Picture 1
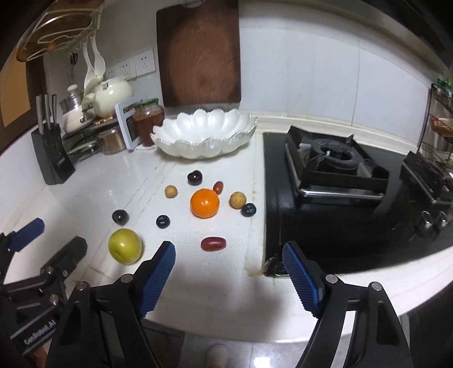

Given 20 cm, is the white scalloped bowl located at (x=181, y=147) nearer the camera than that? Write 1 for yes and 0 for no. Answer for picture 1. 0
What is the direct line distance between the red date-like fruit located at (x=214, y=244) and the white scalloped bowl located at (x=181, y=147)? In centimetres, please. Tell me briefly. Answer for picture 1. 21.9 cm or so.
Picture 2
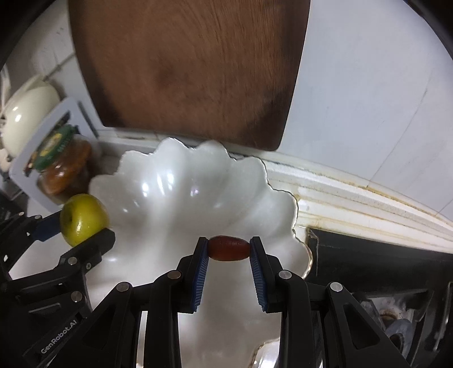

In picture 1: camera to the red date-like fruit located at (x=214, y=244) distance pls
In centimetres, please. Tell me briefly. About 21.3 cm.
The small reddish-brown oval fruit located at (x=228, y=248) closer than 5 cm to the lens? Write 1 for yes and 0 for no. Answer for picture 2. 0
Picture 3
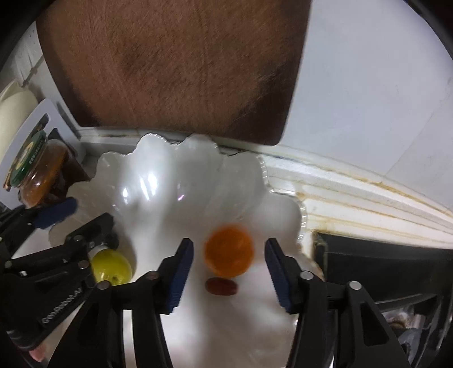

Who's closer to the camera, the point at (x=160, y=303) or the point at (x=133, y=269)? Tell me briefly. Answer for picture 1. The point at (x=160, y=303) is the nearer one.
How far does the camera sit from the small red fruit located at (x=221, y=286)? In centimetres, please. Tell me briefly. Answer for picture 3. I'd estimate 15.0 cm.
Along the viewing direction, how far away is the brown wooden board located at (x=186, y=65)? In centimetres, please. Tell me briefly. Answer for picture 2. Somewhere near 11.7 cm.
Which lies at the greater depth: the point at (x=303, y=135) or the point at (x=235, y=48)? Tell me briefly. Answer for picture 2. I'd go with the point at (x=303, y=135).
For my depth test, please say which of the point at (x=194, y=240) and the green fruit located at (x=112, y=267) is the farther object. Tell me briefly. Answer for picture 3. The point at (x=194, y=240) is the more distant one.
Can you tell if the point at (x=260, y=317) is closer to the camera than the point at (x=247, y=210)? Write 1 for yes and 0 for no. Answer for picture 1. 1
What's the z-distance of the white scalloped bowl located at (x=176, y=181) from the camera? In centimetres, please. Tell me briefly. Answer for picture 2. Depth: 23.7 cm.
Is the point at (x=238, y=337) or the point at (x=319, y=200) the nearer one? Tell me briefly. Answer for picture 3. the point at (x=238, y=337)
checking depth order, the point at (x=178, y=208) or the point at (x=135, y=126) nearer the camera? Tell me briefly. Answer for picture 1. The point at (x=178, y=208) is closest.
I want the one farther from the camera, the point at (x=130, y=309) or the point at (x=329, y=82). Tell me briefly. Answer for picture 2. I think the point at (x=329, y=82).
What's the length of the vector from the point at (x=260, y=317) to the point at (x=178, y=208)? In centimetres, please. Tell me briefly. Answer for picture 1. 20.8 cm
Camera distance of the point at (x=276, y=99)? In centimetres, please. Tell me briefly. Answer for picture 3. Approximately 9.6 cm.
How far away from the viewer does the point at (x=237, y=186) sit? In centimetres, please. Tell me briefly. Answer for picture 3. About 17.9 cm.
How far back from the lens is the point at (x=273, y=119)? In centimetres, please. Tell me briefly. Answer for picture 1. About 52.5 cm from the camera.
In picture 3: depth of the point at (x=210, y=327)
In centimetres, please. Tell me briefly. It's 14.0 cm away.
